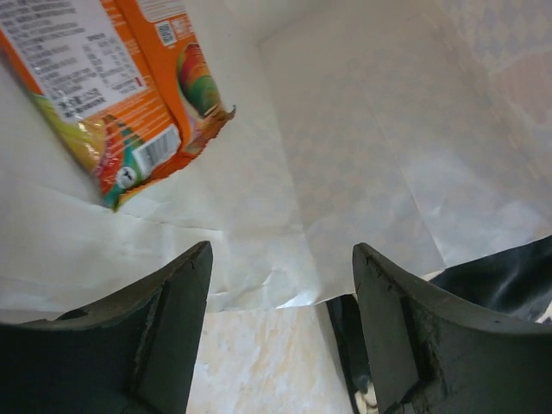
Prompt: Which has more distance from the camera: the spot at x=385, y=278 or the spot at x=45, y=205? Answer in a sentence.
Response: From the camera's viewpoint, the farther of the spot at x=45, y=205 and the spot at x=385, y=278 is the spot at x=45, y=205.

Prompt: Determine the distance from the spot at x=122, y=271 to the spot at x=385, y=278. Answer in a sentence.
Response: A string stretched from the spot at x=122, y=271 to the spot at x=385, y=278 would measure 5.2 inches.

Prompt: Tell me the distance between the spot at x=54, y=50 and the spot at x=34, y=127. Reply in plain English.
Response: Straight-line distance, the spot at x=54, y=50 to the spot at x=34, y=127: 1.3 inches.

Prompt: So is the spot at x=122, y=271 further from the camera than 3.3 inches, would you say?
Response: yep

Prompt: For this image, determine the depth of the spot at x=34, y=127. Answer in a sentence.
Response: The distance from the camera to the spot at x=34, y=127 is 5.7 inches.

Prompt: What's the range from the camera to the spot at x=158, y=106? Answer in a sentence.
Response: Along the camera's viewing axis, the spot at x=158, y=106 is 7.1 inches out.

Prompt: More than 4.1 inches between the camera and the spot at x=54, y=50?
Response: yep

Prompt: Guess how far the spot at x=393, y=269 is from the lens. Answer in a sentence.
Response: The camera is separated from the spot at x=393, y=269 by 4.3 inches.

